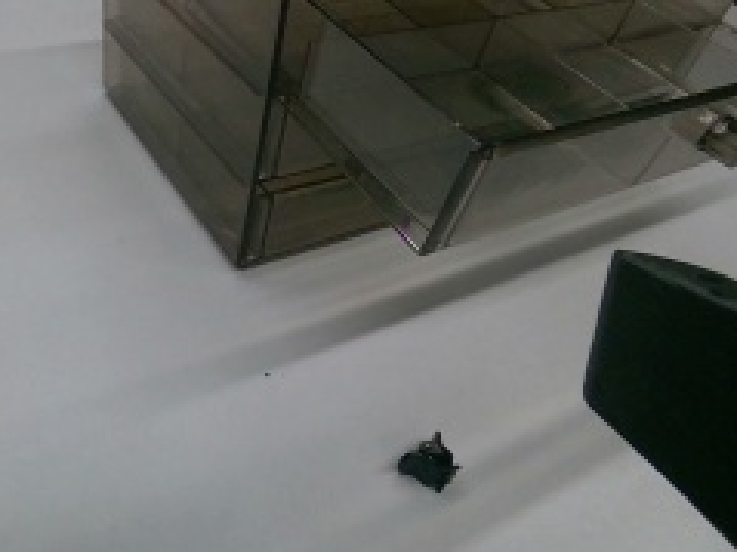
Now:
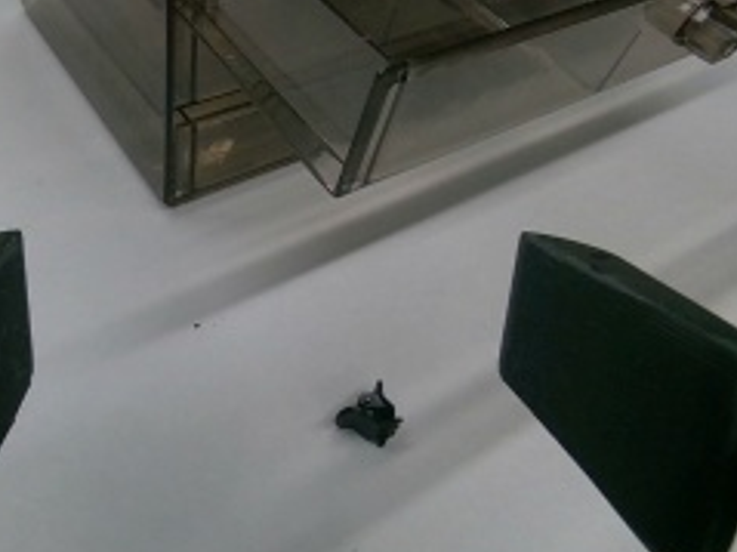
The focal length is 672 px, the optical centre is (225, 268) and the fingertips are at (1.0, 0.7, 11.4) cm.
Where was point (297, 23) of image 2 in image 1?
[385, 111]
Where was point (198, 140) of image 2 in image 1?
[274, 211]
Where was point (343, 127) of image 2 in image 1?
[427, 199]
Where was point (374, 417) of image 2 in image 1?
[435, 463]
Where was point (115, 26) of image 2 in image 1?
[204, 109]
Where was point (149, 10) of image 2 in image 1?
[249, 95]
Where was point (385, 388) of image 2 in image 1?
[443, 438]
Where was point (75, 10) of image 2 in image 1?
[165, 94]
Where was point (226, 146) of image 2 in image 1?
[296, 219]
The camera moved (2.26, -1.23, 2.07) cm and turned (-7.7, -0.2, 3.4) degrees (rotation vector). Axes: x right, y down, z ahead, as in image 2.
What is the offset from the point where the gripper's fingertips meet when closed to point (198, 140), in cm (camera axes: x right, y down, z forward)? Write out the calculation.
Same point in image 1: (274, 211)
Lens distortion: small
Without the rotation = (274, 211) rotated by (7.7, 0.2, -3.4) degrees = (271, 115)
Parallax in x = 271 - 198 = 73 px
Pixels from centre = 271 - 225 = 46 px
Depth = (focal length × move right - pixels from centre × move ahead) / parallax = (672 × 2.26 - 46 × 2.07) / 73 = (1518.72 - 95.22) / 73 = 1423.5 / 73 = 19.5 cm
Right of the camera = (x - centre x) × depth / focal length = (198 - 225) × 19.5 / 672 = -0.8 cm
Down from the camera = (y - centre y) × depth / focal length = (140 - 268) × 19.5 / 672 = -3.7 cm
From the fingertips = (right, down, depth) - fingertips = (-0.8, -3.7, 19.5) - (1.0, 0.7, 11.4) = (-1.8, -4.4, 8.1) cm
Between the fingers? no
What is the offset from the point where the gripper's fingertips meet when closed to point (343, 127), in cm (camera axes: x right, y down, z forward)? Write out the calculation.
Same point in image 1: (427, 199)
Lens distortion: small
Without the rotation = (427, 199) rotated by (7.7, 0.2, -3.4) degrees = (427, 93)
Parallax in x = 427 - 343 = 84 px
Pixels from centre = 427 - 225 = 202 px
Depth = (focal length × move right - pixels from centre × move ahead) / parallax = (672 × 2.26 - 202 × 2.07) / 84 = (1518.72 - 418.14) / 84 = 1100.58 / 84 = 13.1 cm
Right of the camera = (x - centre x) × depth / focal length = (343 - 225) × 13.1 / 672 = 2.3 cm
Down from the camera = (y - centre y) × depth / focal length = (127 - 268) × 13.1 / 672 = -2.7 cm
From the fingertips = (right, down, depth) - fingertips = (2.3, -2.7, 13.1) - (1.0, 0.7, 11.4) = (1.3, -3.4, 1.7) cm
Between the fingers? no
